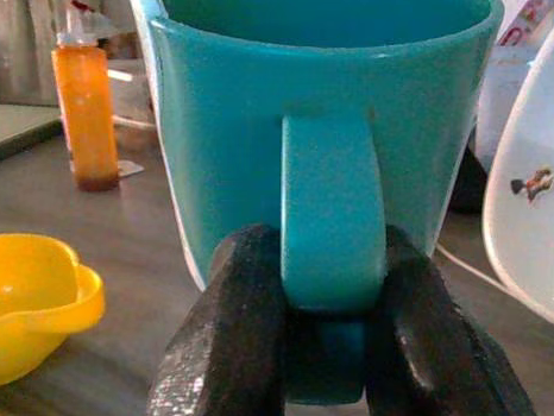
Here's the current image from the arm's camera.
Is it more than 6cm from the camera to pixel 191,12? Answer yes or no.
Yes
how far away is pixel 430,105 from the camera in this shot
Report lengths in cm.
8.8cm
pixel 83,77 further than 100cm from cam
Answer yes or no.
No
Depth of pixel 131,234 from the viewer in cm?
43.5cm
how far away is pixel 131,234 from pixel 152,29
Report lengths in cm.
36.8cm
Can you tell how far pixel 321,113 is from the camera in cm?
8.1cm
